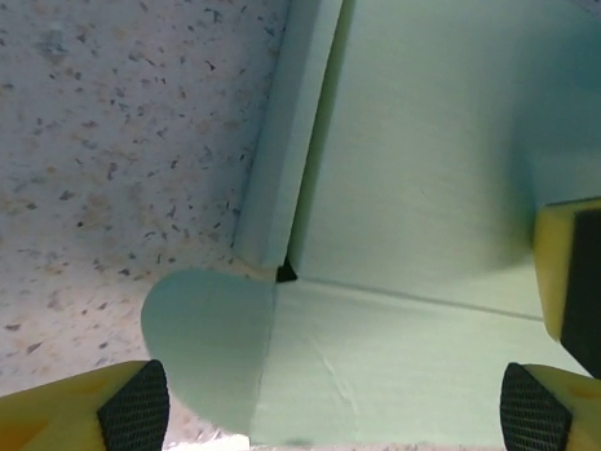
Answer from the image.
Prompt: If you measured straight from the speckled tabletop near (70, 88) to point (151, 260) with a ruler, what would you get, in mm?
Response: Somewhere around 53mm.

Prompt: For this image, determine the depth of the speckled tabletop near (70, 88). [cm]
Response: Somewhere near 14.0cm.

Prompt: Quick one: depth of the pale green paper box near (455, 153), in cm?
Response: Its depth is about 14.3cm.

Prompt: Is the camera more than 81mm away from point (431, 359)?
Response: yes

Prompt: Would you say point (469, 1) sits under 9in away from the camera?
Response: yes

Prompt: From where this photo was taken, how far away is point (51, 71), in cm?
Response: Close to 13.8cm.

